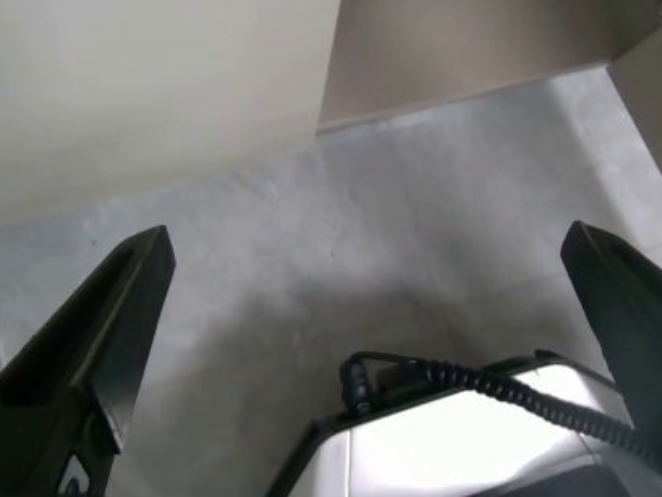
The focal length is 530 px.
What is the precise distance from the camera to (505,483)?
18.26 inches

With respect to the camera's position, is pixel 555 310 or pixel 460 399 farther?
pixel 555 310

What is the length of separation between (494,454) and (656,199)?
0.508 metres

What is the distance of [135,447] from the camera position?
65.0 centimetres

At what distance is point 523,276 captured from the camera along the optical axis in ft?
2.384

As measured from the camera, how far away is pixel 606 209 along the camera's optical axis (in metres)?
0.748

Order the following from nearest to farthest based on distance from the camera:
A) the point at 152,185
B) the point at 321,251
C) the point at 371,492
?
the point at 371,492
the point at 152,185
the point at 321,251

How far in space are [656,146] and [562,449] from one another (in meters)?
0.373

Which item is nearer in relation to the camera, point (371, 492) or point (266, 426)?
point (371, 492)

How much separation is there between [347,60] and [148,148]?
24.5 cm

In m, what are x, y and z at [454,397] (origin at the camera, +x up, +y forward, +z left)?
(-0.129, 0.451, -0.106)

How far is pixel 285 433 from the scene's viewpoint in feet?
2.210

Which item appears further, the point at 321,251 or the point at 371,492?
the point at 321,251

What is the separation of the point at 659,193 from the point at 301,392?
22.96 inches

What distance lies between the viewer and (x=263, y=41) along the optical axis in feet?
1.117

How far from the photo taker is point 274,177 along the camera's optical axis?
2.307ft

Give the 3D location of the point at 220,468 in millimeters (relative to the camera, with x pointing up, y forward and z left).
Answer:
(-280, 661, 140)

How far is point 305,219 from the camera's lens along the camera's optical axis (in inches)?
27.63

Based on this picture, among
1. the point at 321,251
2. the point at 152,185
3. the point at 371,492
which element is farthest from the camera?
the point at 321,251

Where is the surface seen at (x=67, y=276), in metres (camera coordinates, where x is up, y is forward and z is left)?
(-0.035, 0.662, 0.332)

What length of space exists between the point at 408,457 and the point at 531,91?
0.548 metres

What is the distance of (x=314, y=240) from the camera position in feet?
2.300

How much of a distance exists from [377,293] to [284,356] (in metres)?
0.149
